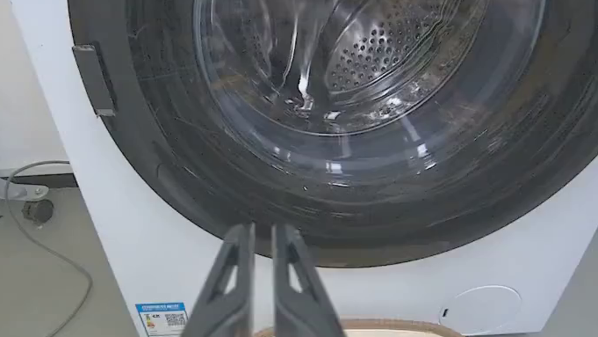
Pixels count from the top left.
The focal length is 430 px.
Input: what is distance of the spot at [471, 212] to the camera
Output: roughly 45.8 cm
Input: is the spot at [373, 305] nearer to camera compared to the spot at [399, 142]
True or false?
Output: false
Input: What depth would a depth sensor at the camera report for the spot at [25, 135]?
Output: roughly 98.4 cm
Input: Report the point-to-point distance between the spot at [25, 135] and the spot at [433, 86].
Output: roughly 94.6 cm
Input: Depth of the spot at [433, 86] from the viewer?
Output: roughly 47.1 cm
